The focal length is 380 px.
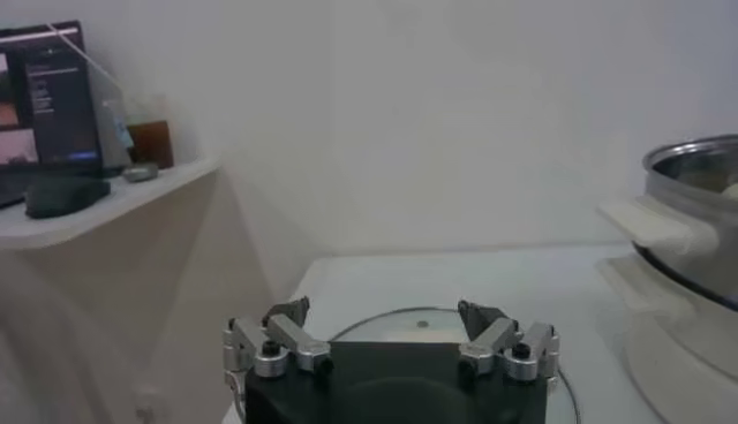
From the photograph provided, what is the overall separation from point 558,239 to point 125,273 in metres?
0.880

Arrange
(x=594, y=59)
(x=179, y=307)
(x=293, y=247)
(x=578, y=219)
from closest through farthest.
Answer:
1. (x=594, y=59)
2. (x=578, y=219)
3. (x=293, y=247)
4. (x=179, y=307)

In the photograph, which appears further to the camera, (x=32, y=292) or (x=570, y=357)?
(x=32, y=292)

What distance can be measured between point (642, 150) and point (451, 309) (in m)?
0.409

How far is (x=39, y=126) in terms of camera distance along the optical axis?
0.676 m

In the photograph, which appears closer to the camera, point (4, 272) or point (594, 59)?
point (594, 59)

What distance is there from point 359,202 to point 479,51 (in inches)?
12.56

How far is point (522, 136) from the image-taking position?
0.623m

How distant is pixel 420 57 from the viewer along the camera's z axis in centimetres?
60.7

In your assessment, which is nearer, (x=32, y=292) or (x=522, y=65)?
(x=522, y=65)

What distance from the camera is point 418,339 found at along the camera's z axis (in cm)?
47.1

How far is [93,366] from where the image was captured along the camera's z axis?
914mm

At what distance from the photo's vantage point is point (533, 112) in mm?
609

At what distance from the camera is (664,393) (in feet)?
1.065

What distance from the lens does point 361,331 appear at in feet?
1.644

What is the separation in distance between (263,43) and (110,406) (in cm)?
96.5

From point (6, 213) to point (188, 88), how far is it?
1.068ft

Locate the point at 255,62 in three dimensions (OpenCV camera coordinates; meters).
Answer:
(-0.197, -0.257, 0.644)

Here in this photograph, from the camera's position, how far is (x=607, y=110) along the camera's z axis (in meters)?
0.594

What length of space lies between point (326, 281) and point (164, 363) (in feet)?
1.735

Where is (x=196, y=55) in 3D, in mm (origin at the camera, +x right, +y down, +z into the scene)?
(-302, -274, 654)

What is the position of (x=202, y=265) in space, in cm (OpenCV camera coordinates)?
(-34.9, 10.7, 78.2)

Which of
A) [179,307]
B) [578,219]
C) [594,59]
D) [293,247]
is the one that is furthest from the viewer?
[179,307]
